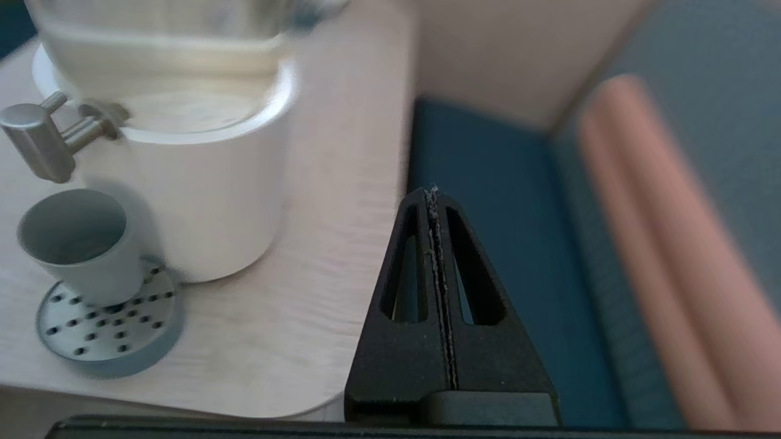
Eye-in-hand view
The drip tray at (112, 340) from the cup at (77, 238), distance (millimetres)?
103 mm
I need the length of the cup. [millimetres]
116 mm
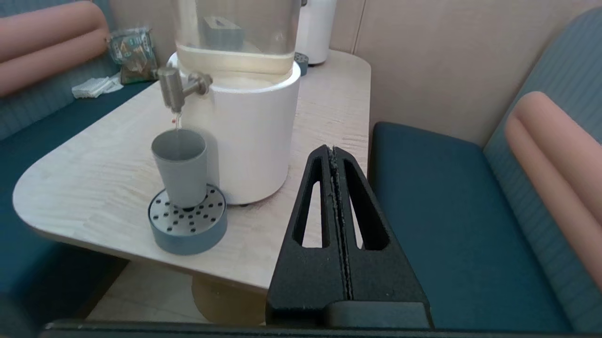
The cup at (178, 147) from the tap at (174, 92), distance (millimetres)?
110 mm
